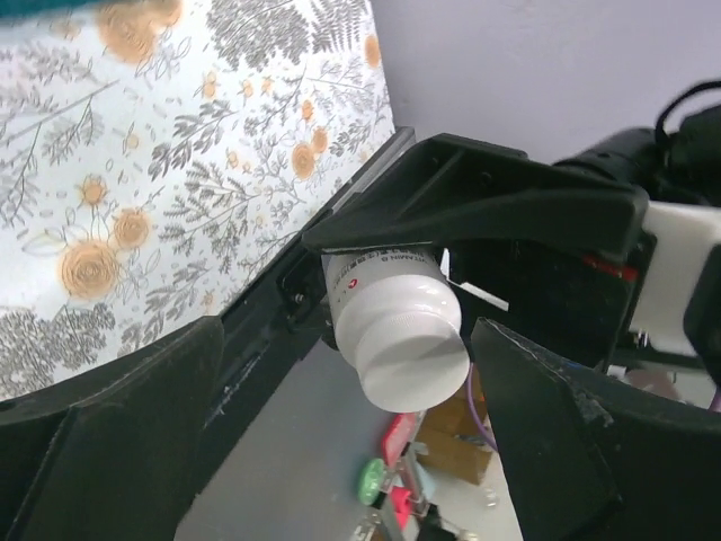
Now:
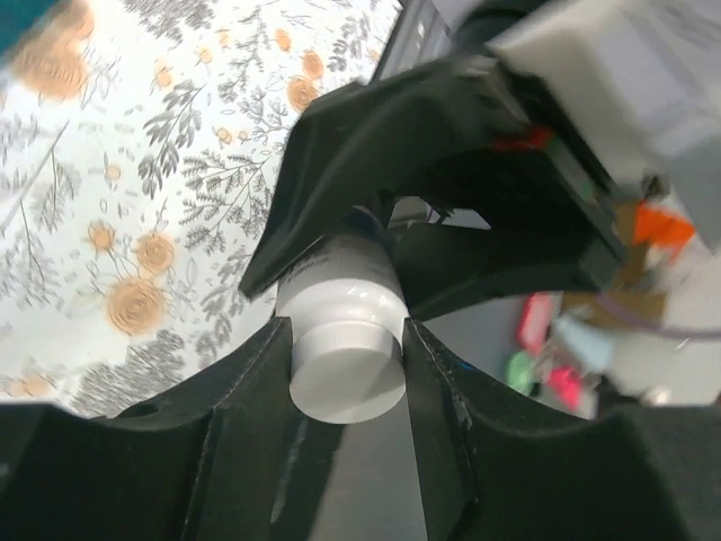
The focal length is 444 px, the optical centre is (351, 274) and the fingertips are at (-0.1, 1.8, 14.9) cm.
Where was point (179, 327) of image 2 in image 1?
[118, 307]
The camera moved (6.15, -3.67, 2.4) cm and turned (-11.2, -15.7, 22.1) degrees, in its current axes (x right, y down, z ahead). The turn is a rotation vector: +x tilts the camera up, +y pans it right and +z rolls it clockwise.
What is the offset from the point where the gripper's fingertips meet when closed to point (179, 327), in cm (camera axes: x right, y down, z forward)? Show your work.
Same point in image 1: (118, 307)
Lens distortion: small
Without the rotation = (118, 307) rotated by (11.2, 15.7, -22.1) degrees = (266, 277)
Disparity in x = 266 - 179 = 87 px
Pixels from centre = 266 - 351 = -85 px
Depth = (focal length * move right - pixels from centre * move ahead) / disparity = (444 * 6.15 - (-85) * 2.4) / 87 = (2730.6 - (-204)) / 87 = 2934.6 / 87 = 33.7 cm
Right of the camera = (x - centre x) * depth / focal length = (179 - 351) * 33.7 / 444 = -13.1 cm
Down from the camera = (y - centre y) * depth / focal length = (327 - 274) * 33.7 / 444 = 4.0 cm
Offset = (right, down, depth) - fingertips = (-13.1, 4.0, 33.7) - (-0.1, 1.8, 14.9) = (-13.0, 2.2, 18.8) cm
Is that point where the fingertips would close? no
